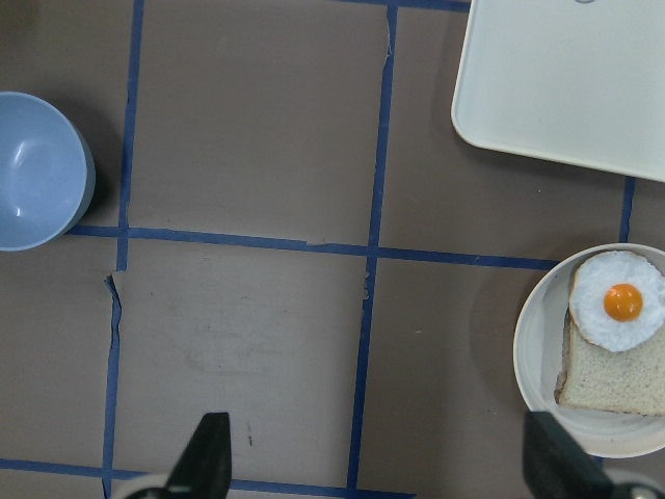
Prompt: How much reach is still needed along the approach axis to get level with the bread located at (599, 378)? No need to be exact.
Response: About 28 centimetres, forward only.

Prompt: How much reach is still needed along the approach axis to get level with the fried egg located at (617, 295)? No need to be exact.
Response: About 27 centimetres, forward only.

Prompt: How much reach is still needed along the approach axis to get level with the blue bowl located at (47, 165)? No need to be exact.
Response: About 31 centimetres, forward only.

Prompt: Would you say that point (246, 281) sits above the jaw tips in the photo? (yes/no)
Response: Yes.

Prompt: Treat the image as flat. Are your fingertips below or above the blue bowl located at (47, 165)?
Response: The fingertips appear below the blue bowl located at (47, 165) in the image.

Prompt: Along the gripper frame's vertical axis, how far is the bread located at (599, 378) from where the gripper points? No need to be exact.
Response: You'd move 9 centimetres down.

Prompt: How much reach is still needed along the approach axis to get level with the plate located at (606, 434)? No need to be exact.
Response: About 29 centimetres, forward only.

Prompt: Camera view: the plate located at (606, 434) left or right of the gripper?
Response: Right!

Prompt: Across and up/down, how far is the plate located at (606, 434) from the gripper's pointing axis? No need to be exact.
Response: The gripper should go 24 centimetres right and 15 centimetres down.

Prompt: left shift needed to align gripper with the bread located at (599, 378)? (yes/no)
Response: No

